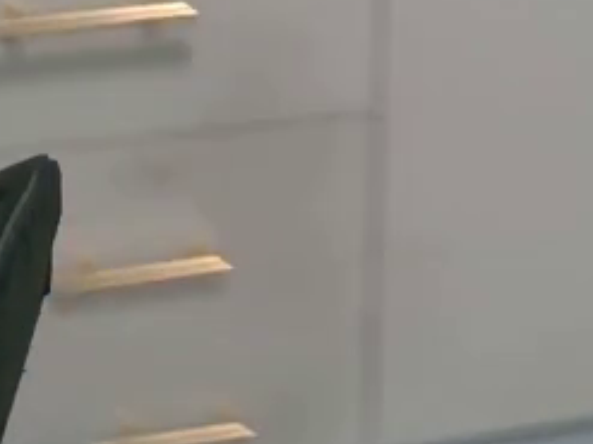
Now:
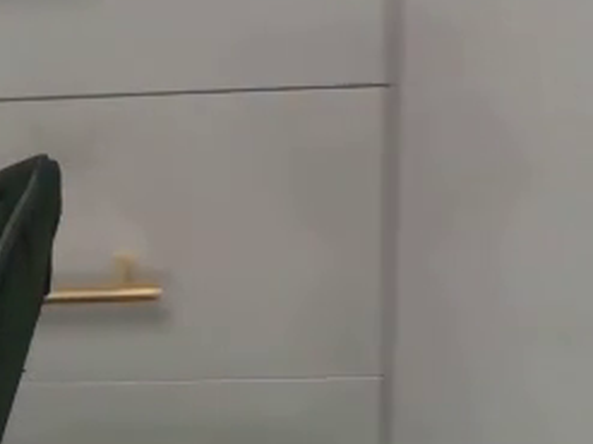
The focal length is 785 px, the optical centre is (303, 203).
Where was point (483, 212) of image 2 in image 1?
[442, 195]
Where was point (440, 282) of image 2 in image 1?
[415, 243]
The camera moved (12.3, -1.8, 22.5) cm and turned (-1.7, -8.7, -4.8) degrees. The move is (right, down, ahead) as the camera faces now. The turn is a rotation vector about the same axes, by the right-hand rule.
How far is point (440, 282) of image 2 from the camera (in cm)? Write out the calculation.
Same point in image 1: (415, 243)
Lens distortion: small
Corrected for the turn = (415, 243) rotated by (1.7, 8.7, 4.8) degrees = (537, 235)
Shift in x = 537 − 440 = 97 px
Pixels from centre = 537 − 303 = 234 px
Depth = (focal length × move right − pixels from centre × move ahead) ÷ shift = (785 × 12.3 − 234 × 22.5) ÷ 97 = (9655.5 − 5265) ÷ 97 = 4390.5 ÷ 97 = 45.3 cm
